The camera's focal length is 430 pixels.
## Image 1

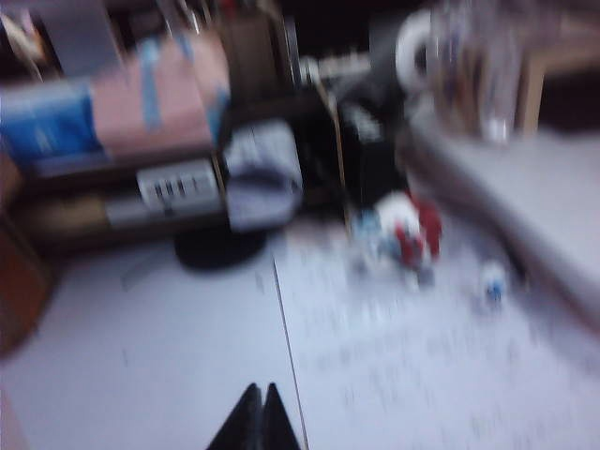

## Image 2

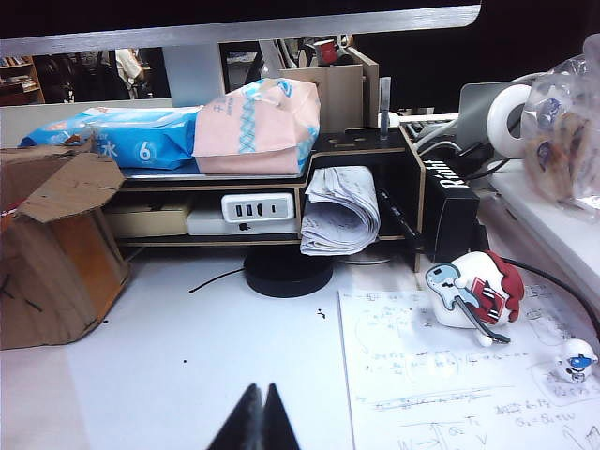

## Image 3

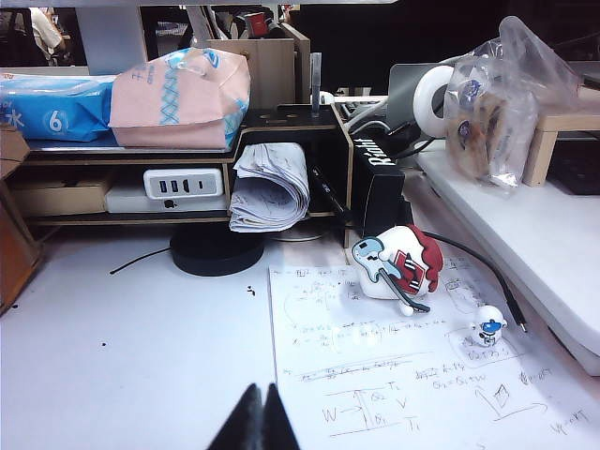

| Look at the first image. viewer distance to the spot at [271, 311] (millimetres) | 381 |
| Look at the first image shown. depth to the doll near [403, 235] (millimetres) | 366 |
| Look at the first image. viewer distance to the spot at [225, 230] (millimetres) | 477 |
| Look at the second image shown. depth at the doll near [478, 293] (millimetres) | 350 |
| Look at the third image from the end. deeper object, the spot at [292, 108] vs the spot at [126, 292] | spot at [292, 108] |
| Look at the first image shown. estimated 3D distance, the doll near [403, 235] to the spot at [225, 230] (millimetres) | 206 |
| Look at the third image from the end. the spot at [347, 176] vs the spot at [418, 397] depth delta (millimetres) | 233 |
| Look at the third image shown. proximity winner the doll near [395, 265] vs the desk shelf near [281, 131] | doll |
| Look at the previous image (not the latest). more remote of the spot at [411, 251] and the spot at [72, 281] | spot at [411, 251] |
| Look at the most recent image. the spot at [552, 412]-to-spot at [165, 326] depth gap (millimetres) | 76 |
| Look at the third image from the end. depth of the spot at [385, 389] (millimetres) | 297 |
